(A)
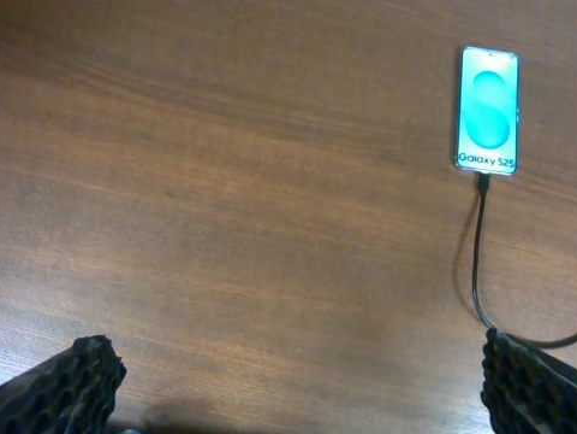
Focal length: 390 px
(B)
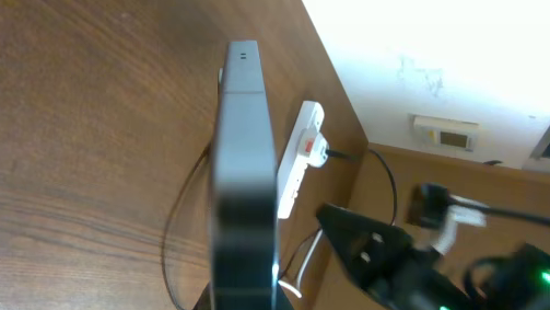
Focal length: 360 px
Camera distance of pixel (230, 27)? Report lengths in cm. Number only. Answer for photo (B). 41.9
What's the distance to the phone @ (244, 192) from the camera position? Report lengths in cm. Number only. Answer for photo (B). 5.4
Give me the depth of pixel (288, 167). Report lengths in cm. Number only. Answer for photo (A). 41.6
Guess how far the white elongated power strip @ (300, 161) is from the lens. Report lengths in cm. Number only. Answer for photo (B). 60.4
